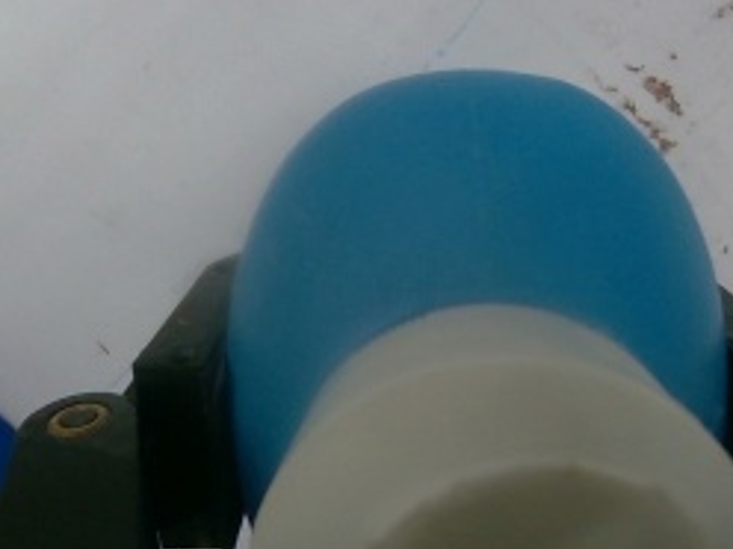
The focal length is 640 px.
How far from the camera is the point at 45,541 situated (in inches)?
2.19

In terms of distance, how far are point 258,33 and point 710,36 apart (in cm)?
13.9

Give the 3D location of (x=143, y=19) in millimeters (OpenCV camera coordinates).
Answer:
(-69, -79, 198)

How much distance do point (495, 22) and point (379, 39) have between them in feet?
0.117

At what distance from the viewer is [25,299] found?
22.1cm

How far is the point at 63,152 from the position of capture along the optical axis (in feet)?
0.684

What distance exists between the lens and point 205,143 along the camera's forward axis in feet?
0.675

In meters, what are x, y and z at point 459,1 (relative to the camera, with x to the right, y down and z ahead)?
(0.028, -0.083, 0.192)

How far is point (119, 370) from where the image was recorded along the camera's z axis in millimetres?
225

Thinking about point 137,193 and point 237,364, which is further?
point 137,193

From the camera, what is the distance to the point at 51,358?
22.5cm

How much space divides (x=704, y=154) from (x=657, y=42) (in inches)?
1.50

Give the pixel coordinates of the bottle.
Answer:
(468, 267)

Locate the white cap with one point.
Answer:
(512, 476)

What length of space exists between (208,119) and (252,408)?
147mm

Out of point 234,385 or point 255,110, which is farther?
point 255,110

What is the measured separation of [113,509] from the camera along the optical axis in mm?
59

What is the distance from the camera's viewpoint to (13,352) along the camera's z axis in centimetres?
22.5
